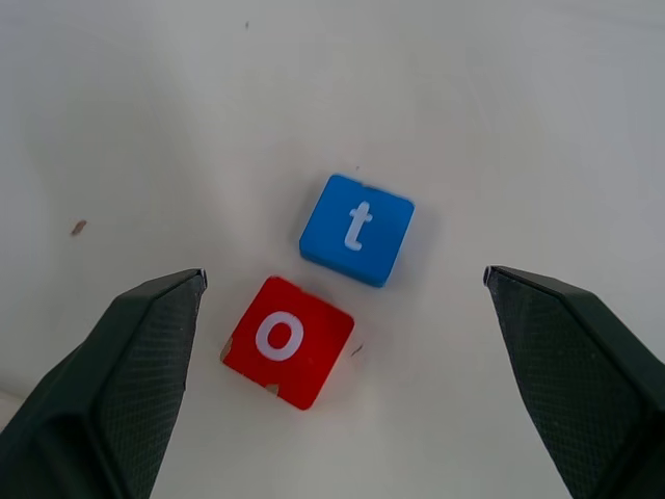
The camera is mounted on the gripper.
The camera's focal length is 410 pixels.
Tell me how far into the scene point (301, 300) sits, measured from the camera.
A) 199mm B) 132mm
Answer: B) 132mm
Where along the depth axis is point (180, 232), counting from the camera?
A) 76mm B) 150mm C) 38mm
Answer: B) 150mm
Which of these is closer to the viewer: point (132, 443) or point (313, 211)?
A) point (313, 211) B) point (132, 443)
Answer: B) point (132, 443)
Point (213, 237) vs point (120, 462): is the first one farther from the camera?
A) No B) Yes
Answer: B) Yes
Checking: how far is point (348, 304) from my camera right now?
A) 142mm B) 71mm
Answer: A) 142mm
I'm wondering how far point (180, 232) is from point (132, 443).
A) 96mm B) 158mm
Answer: A) 96mm
